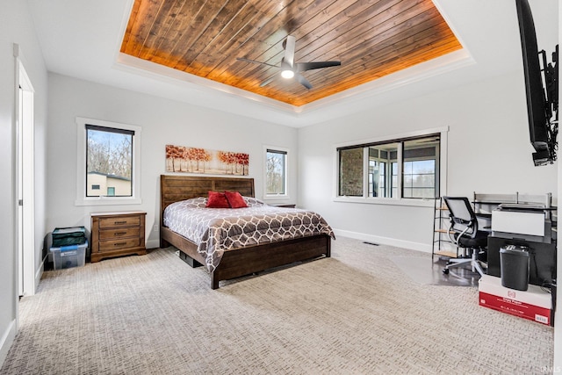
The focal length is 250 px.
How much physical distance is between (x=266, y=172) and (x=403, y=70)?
348 cm

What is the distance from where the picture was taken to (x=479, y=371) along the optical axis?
5.07 ft

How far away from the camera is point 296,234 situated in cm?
354

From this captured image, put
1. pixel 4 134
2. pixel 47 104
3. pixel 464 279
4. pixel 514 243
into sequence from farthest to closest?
pixel 47 104, pixel 464 279, pixel 514 243, pixel 4 134

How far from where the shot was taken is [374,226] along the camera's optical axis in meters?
5.07

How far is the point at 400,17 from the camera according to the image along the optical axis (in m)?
2.75

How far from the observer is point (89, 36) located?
111 inches

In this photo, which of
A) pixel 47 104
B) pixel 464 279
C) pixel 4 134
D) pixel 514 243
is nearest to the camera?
pixel 4 134

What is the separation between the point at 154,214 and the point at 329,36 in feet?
13.1

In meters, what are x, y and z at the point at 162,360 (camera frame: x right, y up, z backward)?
(-0.76, -1.11, -1.63)

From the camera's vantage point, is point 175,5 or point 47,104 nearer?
point 175,5

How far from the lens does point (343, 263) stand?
3.66 metres

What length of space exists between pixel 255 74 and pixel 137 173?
8.71ft

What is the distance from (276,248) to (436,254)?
2.44 metres

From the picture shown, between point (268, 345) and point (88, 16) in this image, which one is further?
point (88, 16)

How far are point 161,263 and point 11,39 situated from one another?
9.29 feet

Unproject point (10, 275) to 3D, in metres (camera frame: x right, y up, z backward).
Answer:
(-1.98, -0.64, -1.85)

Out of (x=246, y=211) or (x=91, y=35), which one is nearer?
(x=91, y=35)

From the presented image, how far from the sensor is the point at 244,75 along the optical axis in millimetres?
4301

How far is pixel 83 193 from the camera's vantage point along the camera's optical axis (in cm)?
394

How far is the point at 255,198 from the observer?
5902 mm

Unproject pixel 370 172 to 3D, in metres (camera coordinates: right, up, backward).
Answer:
(1.86, 0.31, -5.31)

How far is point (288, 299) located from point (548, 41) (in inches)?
150
